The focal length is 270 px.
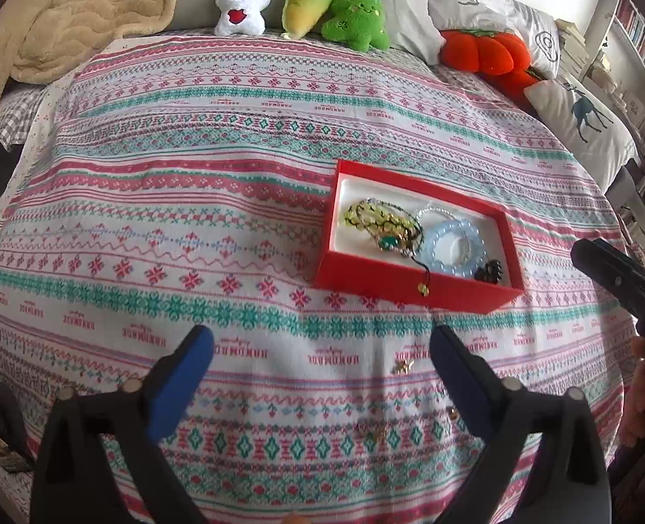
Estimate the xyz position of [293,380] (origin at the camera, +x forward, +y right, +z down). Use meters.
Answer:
(0.169, -0.019, 0.080)

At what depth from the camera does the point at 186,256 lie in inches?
7.27

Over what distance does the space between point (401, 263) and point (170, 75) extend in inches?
16.51

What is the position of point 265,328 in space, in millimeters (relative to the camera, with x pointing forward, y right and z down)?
(173, -38, 44)

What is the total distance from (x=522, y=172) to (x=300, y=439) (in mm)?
513

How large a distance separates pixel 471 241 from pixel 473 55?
27.68 inches

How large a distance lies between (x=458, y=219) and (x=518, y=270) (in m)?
0.07

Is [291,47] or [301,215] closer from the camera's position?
[301,215]

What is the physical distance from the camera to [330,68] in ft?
1.10

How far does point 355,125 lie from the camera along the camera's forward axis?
30.3cm

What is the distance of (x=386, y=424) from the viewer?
168 millimetres

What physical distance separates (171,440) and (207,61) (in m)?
0.47

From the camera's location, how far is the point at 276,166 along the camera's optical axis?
9.61 inches

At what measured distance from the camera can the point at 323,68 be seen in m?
0.33

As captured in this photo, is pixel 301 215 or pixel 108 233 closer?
pixel 108 233

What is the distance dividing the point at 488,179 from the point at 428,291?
258 mm

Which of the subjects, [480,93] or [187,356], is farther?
[480,93]

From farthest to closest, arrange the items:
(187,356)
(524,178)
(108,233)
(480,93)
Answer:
(480,93) > (524,178) > (108,233) > (187,356)

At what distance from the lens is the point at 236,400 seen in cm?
15.5

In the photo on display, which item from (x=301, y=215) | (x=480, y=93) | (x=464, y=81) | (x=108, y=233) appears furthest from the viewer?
(x=464, y=81)

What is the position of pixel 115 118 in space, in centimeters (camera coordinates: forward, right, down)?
(23.5, -27.0, -18.5)

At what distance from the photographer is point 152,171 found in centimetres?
21.7

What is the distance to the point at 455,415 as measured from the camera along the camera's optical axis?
179 mm
